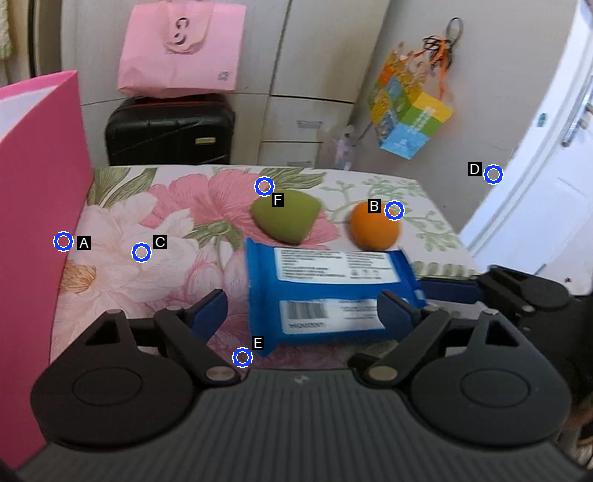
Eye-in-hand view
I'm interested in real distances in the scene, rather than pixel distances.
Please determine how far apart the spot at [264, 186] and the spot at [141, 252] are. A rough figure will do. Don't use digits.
thirteen centimetres

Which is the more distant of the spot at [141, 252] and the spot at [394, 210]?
the spot at [394, 210]

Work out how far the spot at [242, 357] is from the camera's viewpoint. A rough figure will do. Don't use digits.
fifteen centimetres

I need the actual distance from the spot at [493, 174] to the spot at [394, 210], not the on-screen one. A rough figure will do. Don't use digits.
thirty-nine centimetres

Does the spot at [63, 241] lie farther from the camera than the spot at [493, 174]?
no

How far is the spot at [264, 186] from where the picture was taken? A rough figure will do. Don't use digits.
twenty-six centimetres

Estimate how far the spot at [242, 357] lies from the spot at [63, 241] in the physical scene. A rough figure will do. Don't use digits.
fifteen centimetres

